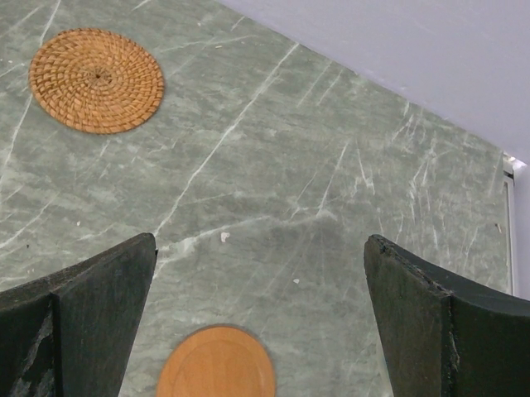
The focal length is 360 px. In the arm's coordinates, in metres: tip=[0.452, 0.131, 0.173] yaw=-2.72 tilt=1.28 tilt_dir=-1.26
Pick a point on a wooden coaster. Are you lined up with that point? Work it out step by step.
Wooden coaster: pixel (219, 363)
Spot straight below the gripper: (199, 291)
Offset right in the image ≈ 0.018 m
Offset up in the image ≈ -0.054 m
Image right, in the arm's axes = (cos(yaw), sin(yaw)) = (cos(-2.72), sin(-2.72)) = (-0.912, -0.409)
Image up, in the arm's axes = (-sin(yaw), cos(yaw)) = (0.409, -0.912)
Move = offset right × image right + offset up × image up = 0.018 × (-0.912, -0.409) + (-0.054) × (0.409, -0.912) = (-0.039, 0.042) m
Target = tip + move = (0.452, 0.131) + (-0.039, 0.042) = (0.413, 0.173) m
Distance to move = √((-0.039)² + 0.042²) = 0.057 m
Lined up (within 0.02 m)? 0.057 ≥ 0.02, so no
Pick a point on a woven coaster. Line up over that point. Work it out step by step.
Woven coaster: pixel (94, 76)
Spot straight below the gripper: (199, 291)
Offset right in the image ≈ -0.108 m
Offset up in the image ≈ 0.178 m
Image right, in the arm's axes = (cos(yaw), sin(yaw)) = (cos(-2.72), sin(-2.72)) = (-0.912, -0.409)
Image up, in the arm's axes = (-sin(yaw), cos(yaw)) = (0.409, -0.912)
Move = offset right × image right + offset up × image up = -0.108 × (-0.912, -0.409) + 0.178 × (0.409, -0.912) = (0.171, -0.118) m
Target = tip + move = (0.452, 0.131) + (0.171, -0.118) = (0.623, 0.013) m
Distance to move = √(0.171² + (-0.118)²) = 0.208 m
Already lined up (within 0.02 m)? 0.208 ≥ 0.02, so no
